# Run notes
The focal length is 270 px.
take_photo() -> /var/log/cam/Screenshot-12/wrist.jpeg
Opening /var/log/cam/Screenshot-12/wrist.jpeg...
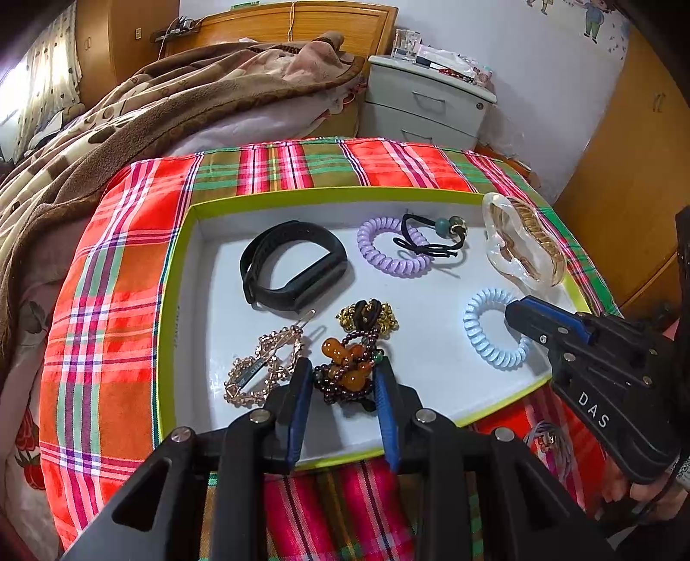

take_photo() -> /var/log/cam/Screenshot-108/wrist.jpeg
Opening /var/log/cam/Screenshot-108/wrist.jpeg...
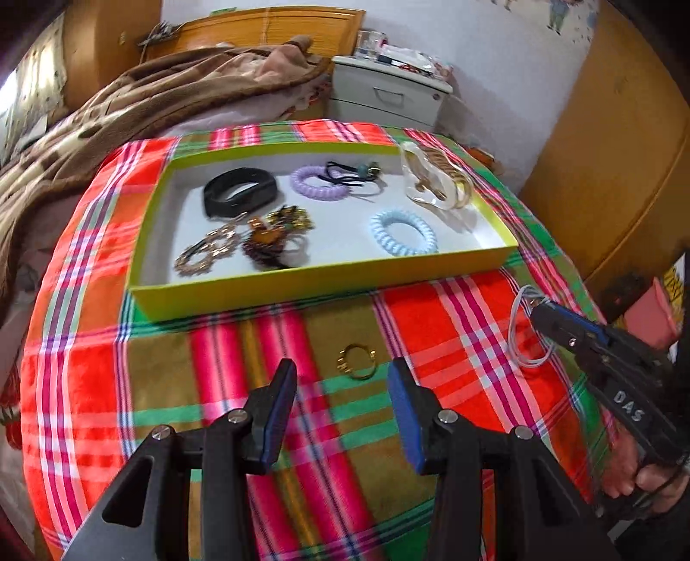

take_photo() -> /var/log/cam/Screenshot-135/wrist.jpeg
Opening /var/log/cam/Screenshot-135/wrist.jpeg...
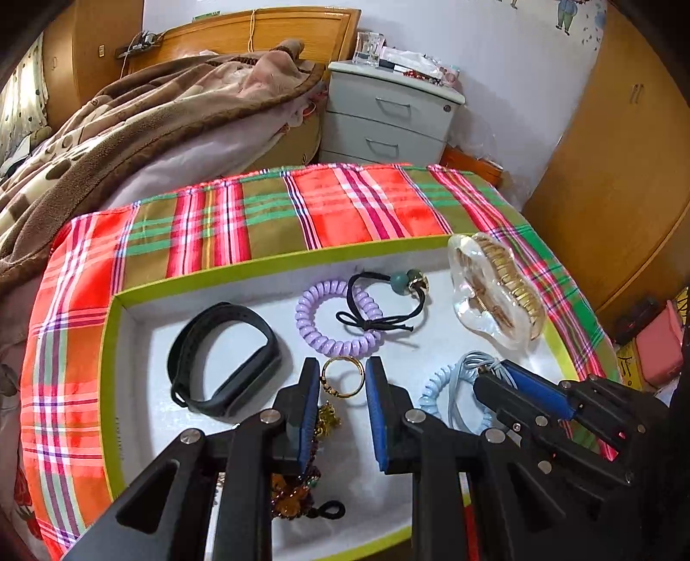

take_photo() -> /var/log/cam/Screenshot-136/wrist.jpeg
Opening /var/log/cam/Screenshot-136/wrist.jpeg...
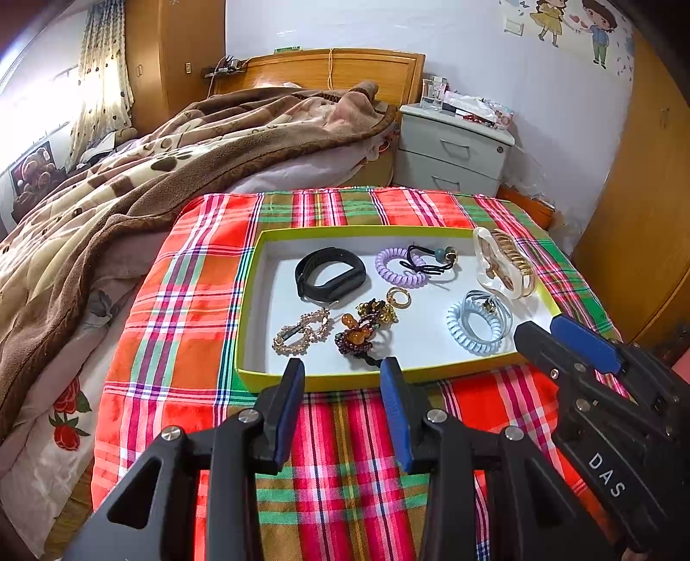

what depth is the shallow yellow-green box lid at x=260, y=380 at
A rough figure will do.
15 centimetres

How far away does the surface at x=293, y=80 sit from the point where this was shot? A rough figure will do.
112 centimetres

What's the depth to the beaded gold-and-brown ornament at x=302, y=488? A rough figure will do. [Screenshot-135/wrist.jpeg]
9 centimetres

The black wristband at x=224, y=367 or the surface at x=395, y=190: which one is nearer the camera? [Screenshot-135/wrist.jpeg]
The black wristband at x=224, y=367

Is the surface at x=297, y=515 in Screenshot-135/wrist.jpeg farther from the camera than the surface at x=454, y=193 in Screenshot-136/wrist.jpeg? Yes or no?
No

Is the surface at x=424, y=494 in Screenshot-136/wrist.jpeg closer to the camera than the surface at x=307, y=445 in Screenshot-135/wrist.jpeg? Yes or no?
No

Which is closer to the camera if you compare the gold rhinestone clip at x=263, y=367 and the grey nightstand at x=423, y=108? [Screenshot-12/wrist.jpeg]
The gold rhinestone clip

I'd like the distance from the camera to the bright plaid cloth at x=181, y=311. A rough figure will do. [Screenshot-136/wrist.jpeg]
21 centimetres

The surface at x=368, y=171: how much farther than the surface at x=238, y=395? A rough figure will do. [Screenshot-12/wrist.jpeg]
12 centimetres

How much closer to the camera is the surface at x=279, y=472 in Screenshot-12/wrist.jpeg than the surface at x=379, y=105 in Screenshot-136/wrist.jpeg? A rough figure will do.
72 centimetres

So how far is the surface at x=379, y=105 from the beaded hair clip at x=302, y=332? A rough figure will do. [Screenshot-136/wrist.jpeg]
95 centimetres

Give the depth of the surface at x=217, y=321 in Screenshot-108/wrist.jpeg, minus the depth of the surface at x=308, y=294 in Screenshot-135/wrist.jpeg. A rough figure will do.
-2 centimetres

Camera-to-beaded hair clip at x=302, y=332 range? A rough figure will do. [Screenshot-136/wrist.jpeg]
20 centimetres

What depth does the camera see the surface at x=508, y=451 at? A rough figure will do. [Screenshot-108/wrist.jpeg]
6 centimetres

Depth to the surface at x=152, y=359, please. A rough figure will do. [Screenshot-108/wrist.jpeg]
12 centimetres

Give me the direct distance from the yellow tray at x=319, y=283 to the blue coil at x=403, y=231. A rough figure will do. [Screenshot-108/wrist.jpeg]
10 centimetres

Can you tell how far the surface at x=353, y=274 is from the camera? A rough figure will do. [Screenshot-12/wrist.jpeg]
17 centimetres

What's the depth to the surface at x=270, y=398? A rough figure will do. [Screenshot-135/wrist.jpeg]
13 centimetres

